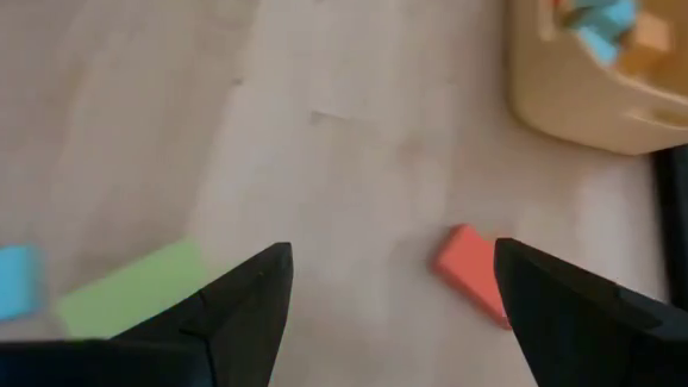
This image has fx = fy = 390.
The nearer to the camera, of the point at x=280, y=320 and the point at x=164, y=213, is the point at x=280, y=320.
The point at x=141, y=225 lies at roughly 192 millimetres from the camera.
Along the camera's viewing axis, the point at x=251, y=206 is 207 millimetres out.
From the lens, the point at x=407, y=368 is about 201 millimetres away.
Comparing the point at x=298, y=156 and the point at x=568, y=175, the more distant object is the point at x=568, y=175.
